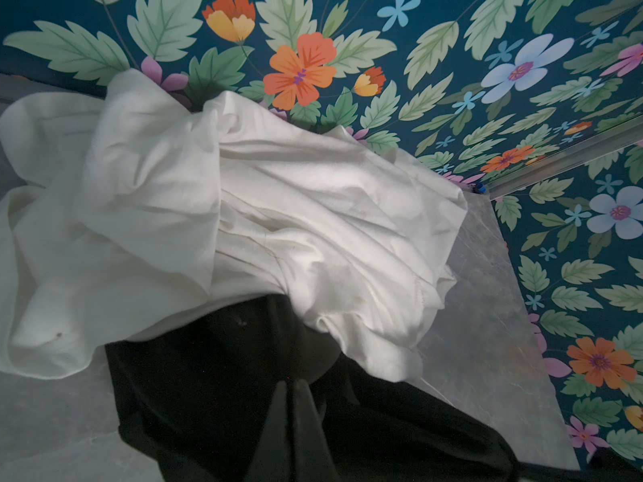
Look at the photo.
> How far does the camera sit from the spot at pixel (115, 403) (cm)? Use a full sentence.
The distance from the camera to the spot at pixel (115, 403) is 16.5 cm.
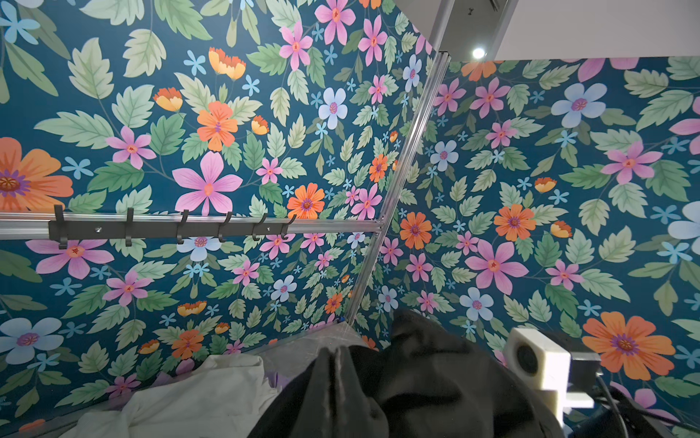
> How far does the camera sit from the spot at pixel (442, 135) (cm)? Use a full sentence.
The distance from the camera to the spot at pixel (442, 135) is 75.6 cm.
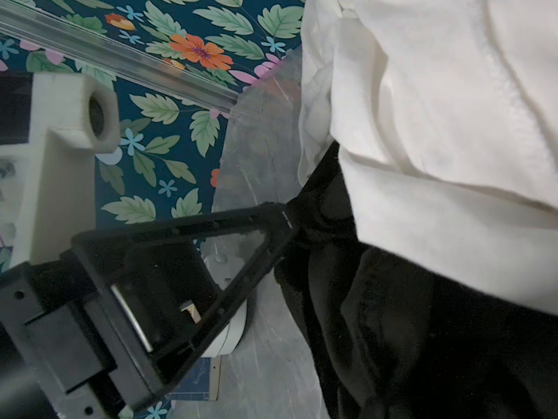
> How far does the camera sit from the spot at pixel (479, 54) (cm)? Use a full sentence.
The distance from the camera to the spot at pixel (479, 54) is 7.9 cm.
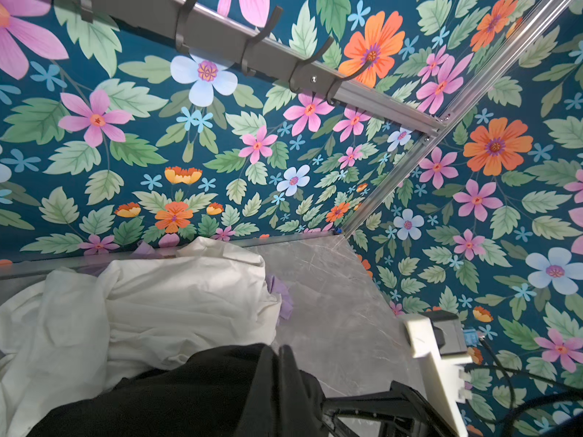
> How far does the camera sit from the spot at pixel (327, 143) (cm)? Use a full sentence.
The distance from the camera to the spot at pixel (327, 143) is 53.0 cm.
